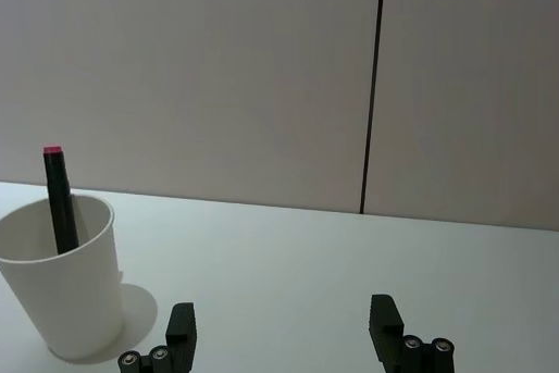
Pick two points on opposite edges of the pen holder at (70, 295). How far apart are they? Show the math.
Real span: about 12.9 cm
Opposite edges: (30, 204), (118, 334)
Span in the image = sqrt((118 - 30)^2 + (334 - 204)^2) = 157 px
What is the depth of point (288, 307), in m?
0.397
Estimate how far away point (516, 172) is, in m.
0.450
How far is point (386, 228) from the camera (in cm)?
49.4
